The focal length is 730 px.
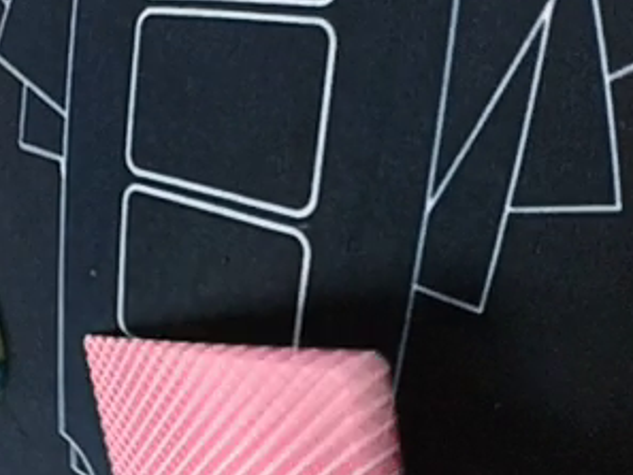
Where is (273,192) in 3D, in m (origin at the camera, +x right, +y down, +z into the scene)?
(-0.007, -0.008, 0.125)

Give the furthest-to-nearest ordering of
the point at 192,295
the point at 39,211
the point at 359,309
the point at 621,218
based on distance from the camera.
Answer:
the point at 39,211 > the point at 192,295 > the point at 359,309 > the point at 621,218

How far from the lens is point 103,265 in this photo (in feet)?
0.503

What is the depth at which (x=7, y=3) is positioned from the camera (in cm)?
16.1

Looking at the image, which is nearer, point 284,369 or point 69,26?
point 284,369

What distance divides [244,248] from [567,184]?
59mm

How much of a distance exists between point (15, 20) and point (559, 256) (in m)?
0.133

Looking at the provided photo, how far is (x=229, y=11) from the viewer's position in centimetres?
12.5

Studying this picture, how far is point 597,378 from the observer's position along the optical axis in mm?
99

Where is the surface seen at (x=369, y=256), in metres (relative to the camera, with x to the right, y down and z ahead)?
(0.009, 0.003, 0.117)

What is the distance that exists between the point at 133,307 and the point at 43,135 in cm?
4.6

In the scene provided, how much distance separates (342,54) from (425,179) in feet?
0.080

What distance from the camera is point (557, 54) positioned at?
0.095 metres

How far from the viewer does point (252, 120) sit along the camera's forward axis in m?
0.126

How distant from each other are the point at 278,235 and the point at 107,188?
0.045 m

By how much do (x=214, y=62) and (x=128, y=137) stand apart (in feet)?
0.088

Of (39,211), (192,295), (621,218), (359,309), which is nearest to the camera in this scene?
(621,218)

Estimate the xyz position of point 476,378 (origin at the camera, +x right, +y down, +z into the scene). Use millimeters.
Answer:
(25, 21, 109)

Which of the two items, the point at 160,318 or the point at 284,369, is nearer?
the point at 284,369

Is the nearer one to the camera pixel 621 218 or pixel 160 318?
pixel 621 218

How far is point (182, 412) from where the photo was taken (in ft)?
0.440

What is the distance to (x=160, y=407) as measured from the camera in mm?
139

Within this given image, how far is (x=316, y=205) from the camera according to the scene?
0.398ft
